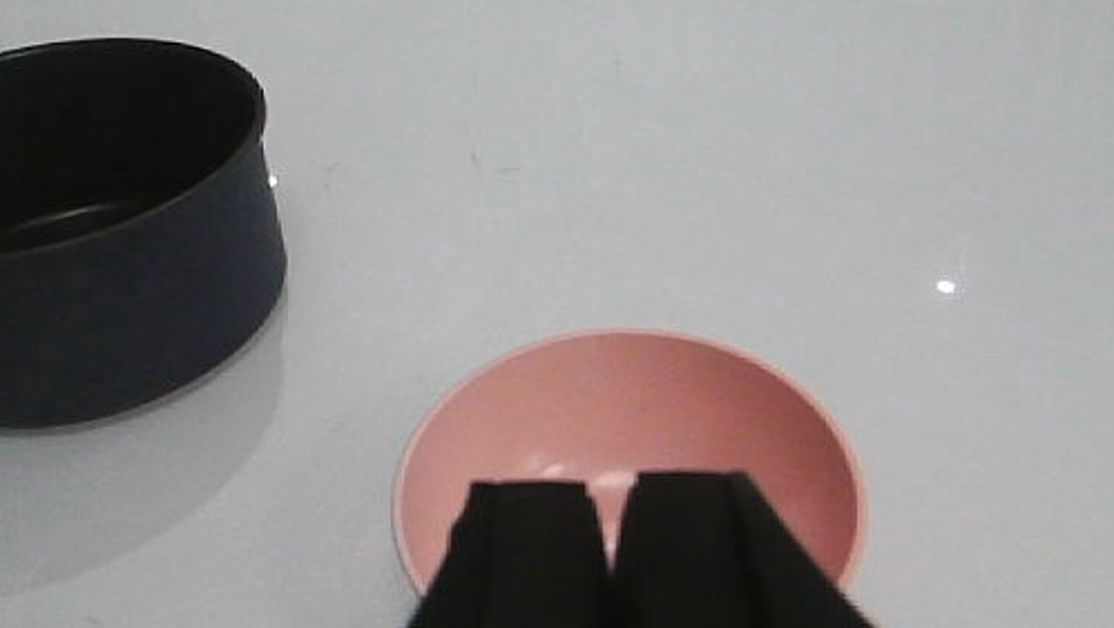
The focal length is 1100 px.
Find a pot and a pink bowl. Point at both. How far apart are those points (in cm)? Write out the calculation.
Pot: at (83, 244), depth ~ 36.4 cm
Pink bowl: at (603, 405), depth ~ 37.2 cm
Offset across the image ~ 18.0 cm
Depth offset = 37.2 - 36.4 = 0.8 cm
Total distance = sqrt(offset across the image**2 + depth offset**2) = sqrt(18.0**2 + 0.8**2) = 18.0 cm
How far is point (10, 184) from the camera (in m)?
0.497
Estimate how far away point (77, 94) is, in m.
0.495
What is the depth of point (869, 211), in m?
0.525
